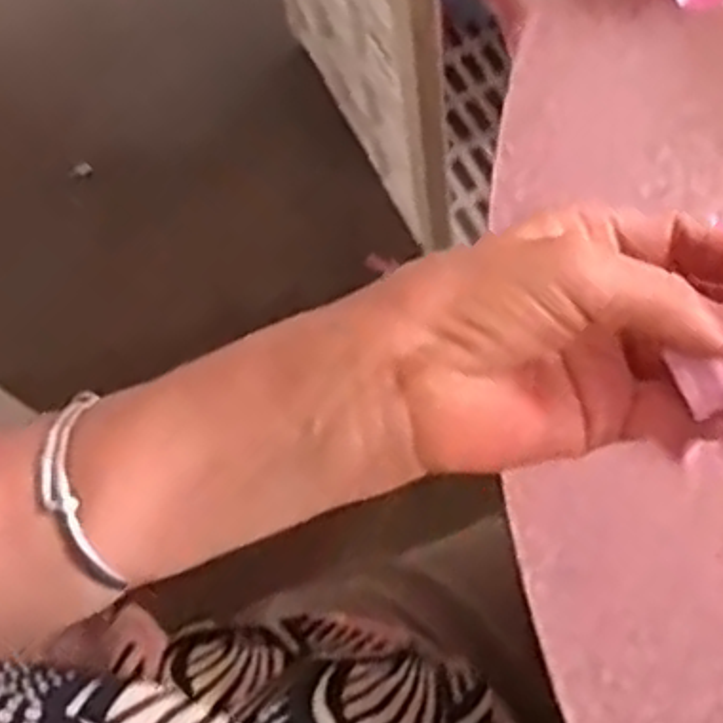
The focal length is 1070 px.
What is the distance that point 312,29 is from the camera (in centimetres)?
117.7

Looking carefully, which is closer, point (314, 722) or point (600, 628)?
point (600, 628)

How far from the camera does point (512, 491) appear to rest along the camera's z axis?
435mm

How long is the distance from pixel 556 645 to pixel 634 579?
1.55 inches

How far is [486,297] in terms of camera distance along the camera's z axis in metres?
0.289

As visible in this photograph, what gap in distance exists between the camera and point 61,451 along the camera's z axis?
1.111 feet

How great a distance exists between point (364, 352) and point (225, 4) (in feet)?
4.083

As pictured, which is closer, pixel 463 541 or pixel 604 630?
pixel 604 630

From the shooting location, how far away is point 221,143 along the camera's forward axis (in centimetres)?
138.1

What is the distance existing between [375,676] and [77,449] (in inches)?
8.76

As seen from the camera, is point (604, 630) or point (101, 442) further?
point (604, 630)

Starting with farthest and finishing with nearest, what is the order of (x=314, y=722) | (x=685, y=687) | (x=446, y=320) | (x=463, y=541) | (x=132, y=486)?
1. (x=463, y=541)
2. (x=314, y=722)
3. (x=685, y=687)
4. (x=132, y=486)
5. (x=446, y=320)

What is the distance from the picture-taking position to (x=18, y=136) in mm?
1452

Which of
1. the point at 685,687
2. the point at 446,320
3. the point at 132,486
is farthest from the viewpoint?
the point at 685,687

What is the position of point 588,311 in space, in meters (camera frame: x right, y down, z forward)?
(0.063, -0.014, 0.291)

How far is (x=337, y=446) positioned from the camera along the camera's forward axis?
0.313m

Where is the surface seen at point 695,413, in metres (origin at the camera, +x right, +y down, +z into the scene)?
(0.100, 0.016, 0.318)

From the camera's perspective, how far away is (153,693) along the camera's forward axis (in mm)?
298

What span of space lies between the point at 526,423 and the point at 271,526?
0.276 feet

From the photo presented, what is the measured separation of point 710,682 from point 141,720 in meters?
0.220

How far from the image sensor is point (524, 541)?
429mm

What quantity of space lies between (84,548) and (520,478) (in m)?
0.177

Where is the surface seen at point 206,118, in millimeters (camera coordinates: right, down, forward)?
(-202, -318, 1398)
